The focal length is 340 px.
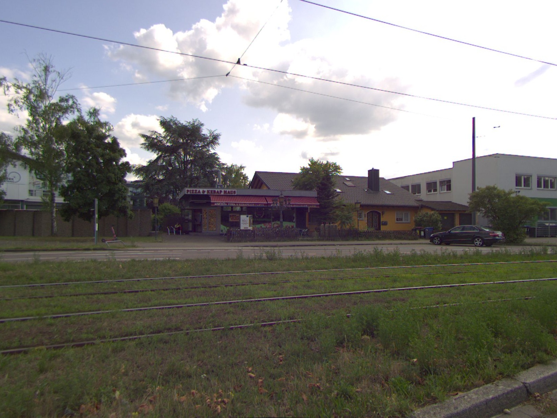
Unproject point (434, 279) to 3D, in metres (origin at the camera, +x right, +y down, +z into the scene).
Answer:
(3.80, 1.65, 8.41)

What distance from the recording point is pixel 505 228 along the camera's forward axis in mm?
28234

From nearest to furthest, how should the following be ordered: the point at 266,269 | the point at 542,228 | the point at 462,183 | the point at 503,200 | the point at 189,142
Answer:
the point at 266,269
the point at 503,200
the point at 542,228
the point at 462,183
the point at 189,142

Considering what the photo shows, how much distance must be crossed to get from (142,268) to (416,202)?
35492mm

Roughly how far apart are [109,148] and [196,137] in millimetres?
32114

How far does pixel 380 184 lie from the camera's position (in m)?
44.7

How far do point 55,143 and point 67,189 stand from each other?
407cm

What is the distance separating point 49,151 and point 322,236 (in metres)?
22.1

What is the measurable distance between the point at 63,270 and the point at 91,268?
641 mm

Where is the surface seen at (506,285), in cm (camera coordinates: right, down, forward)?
(515, 166, 781)

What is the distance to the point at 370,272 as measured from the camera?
9.43 m

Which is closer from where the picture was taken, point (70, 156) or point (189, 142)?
point (70, 156)

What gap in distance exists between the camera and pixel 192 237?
86.8 ft

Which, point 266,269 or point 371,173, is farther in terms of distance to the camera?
point 371,173

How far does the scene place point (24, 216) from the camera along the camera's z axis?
1203 inches

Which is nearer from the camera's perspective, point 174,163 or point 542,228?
point 542,228

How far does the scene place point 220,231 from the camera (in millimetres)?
30232

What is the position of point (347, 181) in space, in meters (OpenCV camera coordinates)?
(8.60, -3.32, 43.13)

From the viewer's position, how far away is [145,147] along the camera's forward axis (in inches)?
2170

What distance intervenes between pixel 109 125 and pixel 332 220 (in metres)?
20.4

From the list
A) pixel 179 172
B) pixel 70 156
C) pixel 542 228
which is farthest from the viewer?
pixel 179 172

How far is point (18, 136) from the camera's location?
24932 mm

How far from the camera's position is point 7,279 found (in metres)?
7.88
